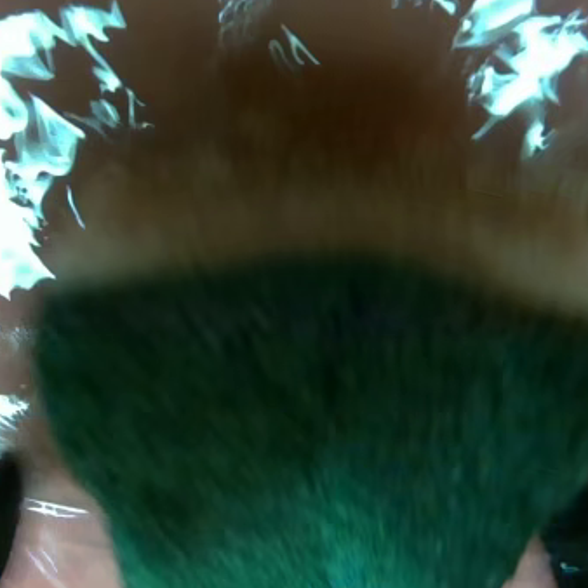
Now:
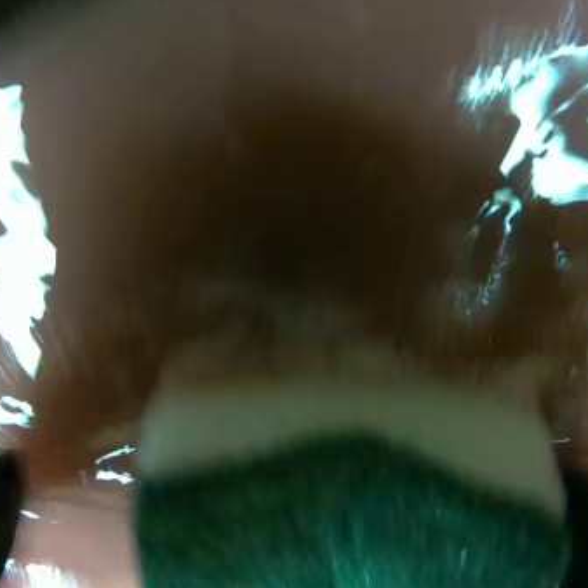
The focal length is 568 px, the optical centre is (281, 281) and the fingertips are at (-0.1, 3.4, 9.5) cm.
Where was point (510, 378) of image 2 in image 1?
[572, 191]
